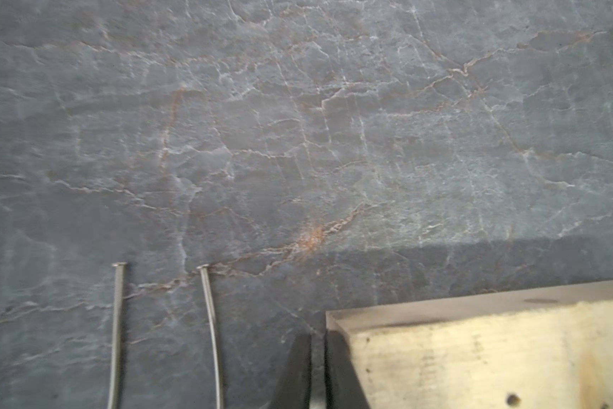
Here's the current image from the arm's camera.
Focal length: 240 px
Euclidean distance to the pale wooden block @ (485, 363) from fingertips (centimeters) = 7.1
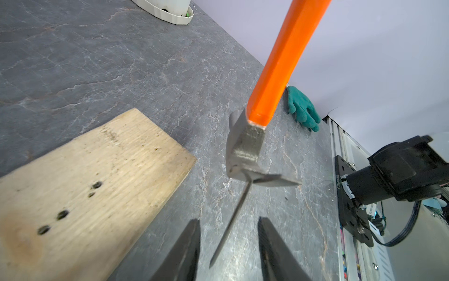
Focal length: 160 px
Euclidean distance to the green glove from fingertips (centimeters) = 38.3
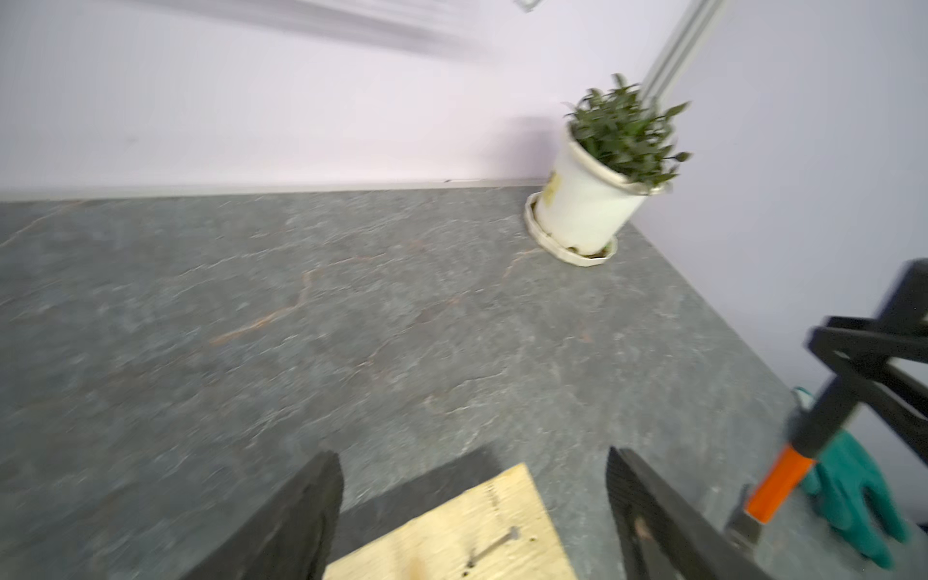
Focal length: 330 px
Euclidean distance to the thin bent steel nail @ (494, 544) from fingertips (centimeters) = 17.3
